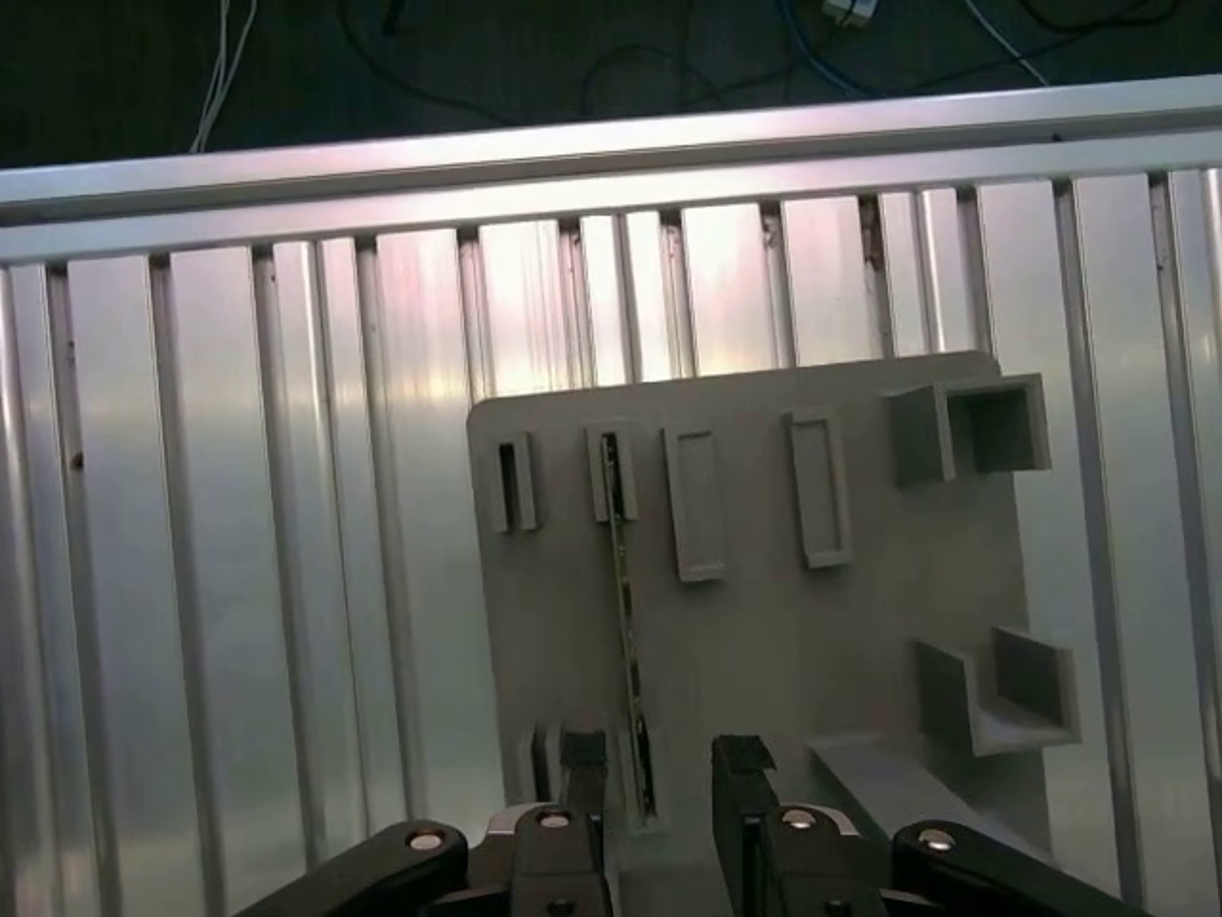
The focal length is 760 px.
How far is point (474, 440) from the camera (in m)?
0.288
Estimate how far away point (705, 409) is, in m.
0.287
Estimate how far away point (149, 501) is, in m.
0.289
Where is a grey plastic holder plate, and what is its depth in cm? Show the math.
Pixel: (791, 574)
Opposite edges: (494, 667), (1024, 613)
Size in pixels = sqrt((1024 - 494)**2 + (667 - 613)**2) = 533 px
True size ~ 20.4 cm
Depth = focal length * true size / size in pixels = 760 * 20.4 / 533 = 29.1 cm
